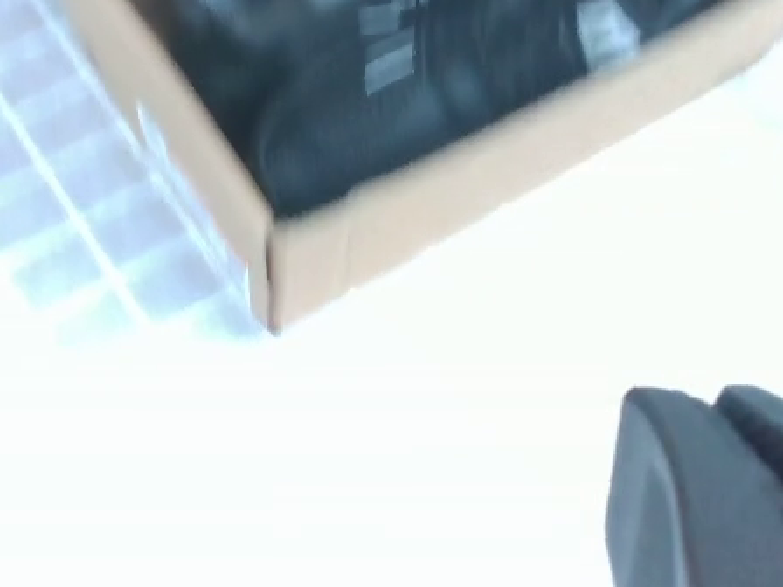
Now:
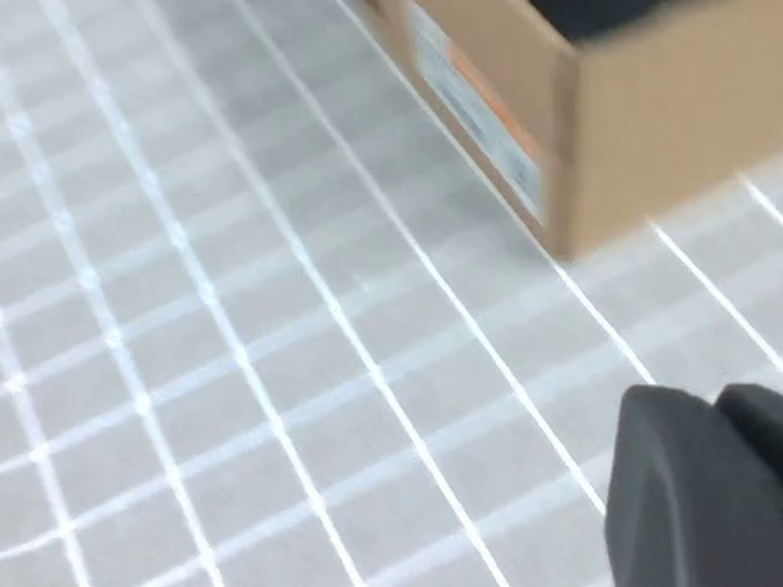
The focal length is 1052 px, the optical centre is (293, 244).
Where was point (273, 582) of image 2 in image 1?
out of view
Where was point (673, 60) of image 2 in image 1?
[367, 216]
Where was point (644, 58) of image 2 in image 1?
[341, 223]
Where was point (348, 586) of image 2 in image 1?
out of view
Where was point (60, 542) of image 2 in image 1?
out of view
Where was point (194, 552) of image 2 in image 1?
out of view
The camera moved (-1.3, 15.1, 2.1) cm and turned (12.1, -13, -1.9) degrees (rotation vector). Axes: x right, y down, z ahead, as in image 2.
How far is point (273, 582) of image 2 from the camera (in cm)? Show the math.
Match in image 1: out of view, so can't triangulate
Estimated depth ~ 39.8 cm
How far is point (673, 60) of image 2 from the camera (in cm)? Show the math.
Match in image 1: (367, 216)
Lens distortion: small
Corrected for the turn = (367, 216) rotated by (-12.1, 13, 1.9) degrees = (617, 452)
Parallax in y = 452 - 60 = 392 px
Pixels from centre = 452 - 244 = 208 px
Depth = (focal length * move down - pixels from centre * move ahead) / parallax = (1052 * 15.1 - 208 * 2.1) / 392 = (15885.2 - 436.8) / 392 = 15448.4 / 392 = 39.4 cm
